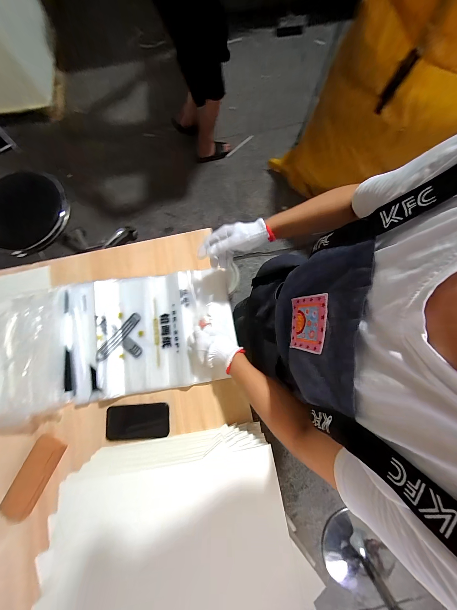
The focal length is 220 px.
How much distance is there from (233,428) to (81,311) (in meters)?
0.49

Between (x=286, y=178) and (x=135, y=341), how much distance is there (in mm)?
1515

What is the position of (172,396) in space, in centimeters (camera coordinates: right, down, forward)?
(-14.2, 23.0, 55.4)

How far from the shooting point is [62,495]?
1.291 ft

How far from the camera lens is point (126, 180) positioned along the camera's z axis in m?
1.59

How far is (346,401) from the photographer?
231 mm

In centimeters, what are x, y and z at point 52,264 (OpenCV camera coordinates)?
(-50.2, -11.5, 62.6)

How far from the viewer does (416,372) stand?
7.09 inches

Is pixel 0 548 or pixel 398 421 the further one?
pixel 0 548

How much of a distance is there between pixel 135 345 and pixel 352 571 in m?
1.68

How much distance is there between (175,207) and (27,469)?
154.1cm

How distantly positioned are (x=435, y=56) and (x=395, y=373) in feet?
3.73

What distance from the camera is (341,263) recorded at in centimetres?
27.0

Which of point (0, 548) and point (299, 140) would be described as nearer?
point (0, 548)

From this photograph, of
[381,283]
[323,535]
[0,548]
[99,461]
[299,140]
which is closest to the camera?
[381,283]

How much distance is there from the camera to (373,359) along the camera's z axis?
0.21m

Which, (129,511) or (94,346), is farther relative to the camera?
(94,346)

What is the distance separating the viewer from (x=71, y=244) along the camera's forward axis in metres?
1.21

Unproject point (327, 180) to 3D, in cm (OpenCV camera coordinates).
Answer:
(60.6, -76.2, 134.3)

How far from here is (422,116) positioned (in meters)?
0.85

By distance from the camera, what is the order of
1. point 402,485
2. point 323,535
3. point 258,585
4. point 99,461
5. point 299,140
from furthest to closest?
point 299,140 > point 323,535 > point 99,461 > point 258,585 > point 402,485

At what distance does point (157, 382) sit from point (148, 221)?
1.36 m

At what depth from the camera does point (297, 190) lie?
1.54 m
